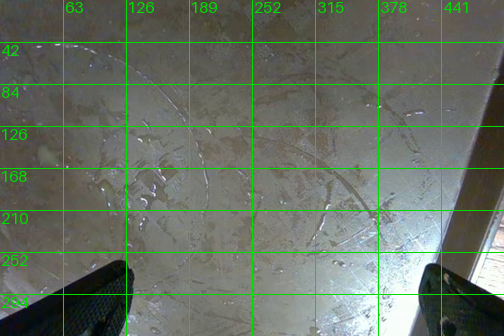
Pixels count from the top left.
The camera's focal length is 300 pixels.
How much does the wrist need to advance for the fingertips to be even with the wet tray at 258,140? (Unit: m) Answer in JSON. {"value_m": 0.073}
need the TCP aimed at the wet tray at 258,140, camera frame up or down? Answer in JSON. {"value": "up"}
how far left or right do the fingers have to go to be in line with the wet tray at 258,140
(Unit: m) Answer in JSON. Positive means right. {"right_m": -0.009}
